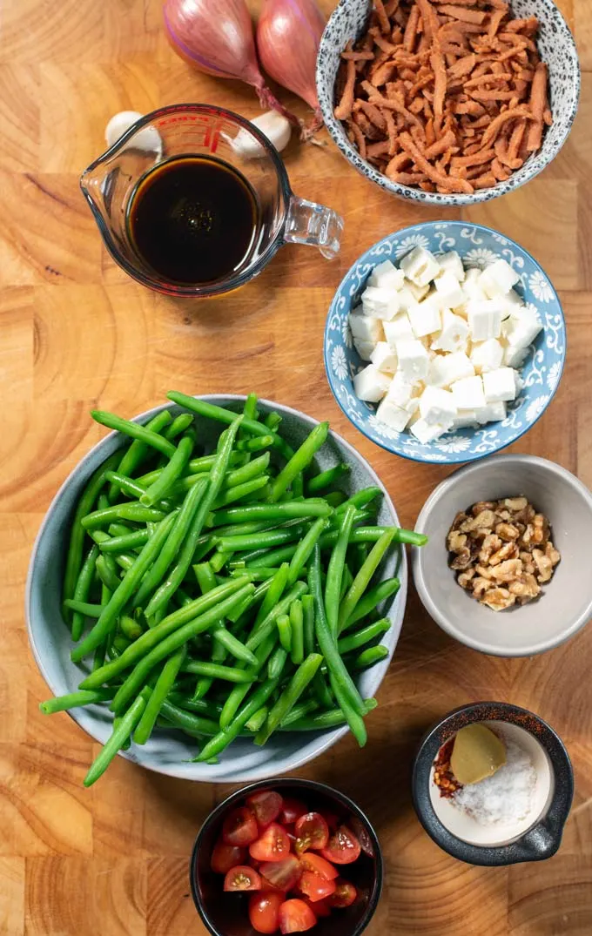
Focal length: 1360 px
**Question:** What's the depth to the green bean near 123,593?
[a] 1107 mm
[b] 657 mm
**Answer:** b

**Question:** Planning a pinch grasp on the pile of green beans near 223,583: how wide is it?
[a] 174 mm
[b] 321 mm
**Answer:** a

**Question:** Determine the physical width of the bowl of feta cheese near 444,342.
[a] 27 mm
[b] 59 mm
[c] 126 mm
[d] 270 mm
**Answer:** c

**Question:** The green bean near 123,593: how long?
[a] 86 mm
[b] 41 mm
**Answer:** a

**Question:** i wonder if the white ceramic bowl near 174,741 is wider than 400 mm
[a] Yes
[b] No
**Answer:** b

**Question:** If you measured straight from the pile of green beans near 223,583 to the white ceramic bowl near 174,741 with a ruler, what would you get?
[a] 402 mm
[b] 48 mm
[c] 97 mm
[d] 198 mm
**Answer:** c

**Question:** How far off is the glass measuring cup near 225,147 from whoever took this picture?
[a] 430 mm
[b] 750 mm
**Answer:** b

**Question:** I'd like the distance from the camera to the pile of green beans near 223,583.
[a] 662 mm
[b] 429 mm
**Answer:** a

